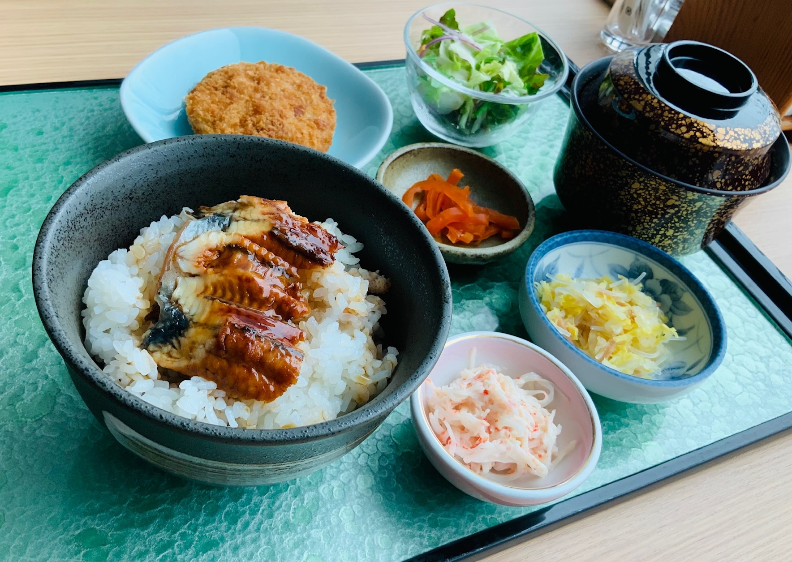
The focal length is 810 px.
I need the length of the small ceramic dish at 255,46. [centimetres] Around 14 centimetres.
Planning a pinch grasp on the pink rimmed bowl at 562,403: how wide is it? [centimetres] Around 7 centimetres.
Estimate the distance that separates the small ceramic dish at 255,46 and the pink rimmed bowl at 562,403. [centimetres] Around 27 centimetres.
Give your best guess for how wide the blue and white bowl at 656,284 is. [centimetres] Around 10 centimetres.
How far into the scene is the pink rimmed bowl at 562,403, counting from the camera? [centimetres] Around 33 centimetres.
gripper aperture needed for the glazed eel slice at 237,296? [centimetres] Around 6 centimetres.
